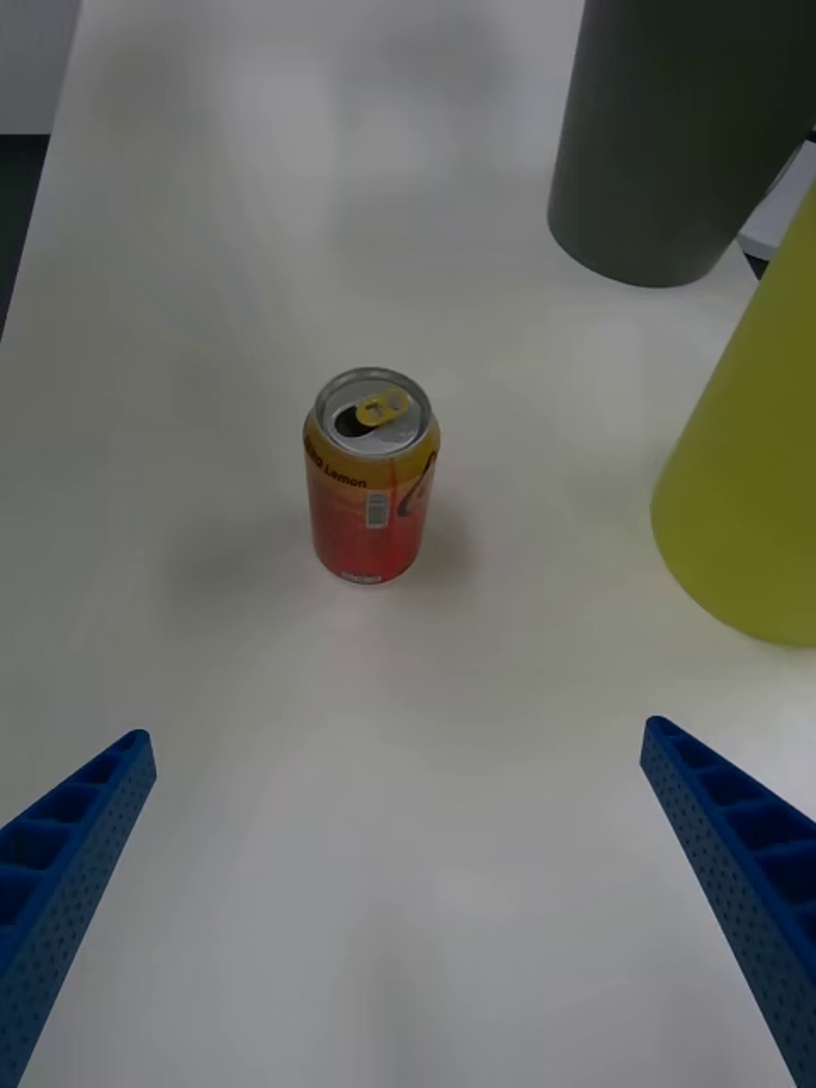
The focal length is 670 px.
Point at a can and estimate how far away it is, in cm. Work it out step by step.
Pixel: (373, 478)
Opposite edges: (306, 476), (432, 476)
Apparent size = 432 − 306 = 126 px
True size ≈ 6.0 cm
Depth = focal length × true size / apparent size = 670 × 6.0 / 126 = 31.9 cm
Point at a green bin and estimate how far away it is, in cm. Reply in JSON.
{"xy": [748, 478], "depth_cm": 33.4}
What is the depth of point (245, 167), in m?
0.59
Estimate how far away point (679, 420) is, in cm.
48.3
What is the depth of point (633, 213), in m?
0.51
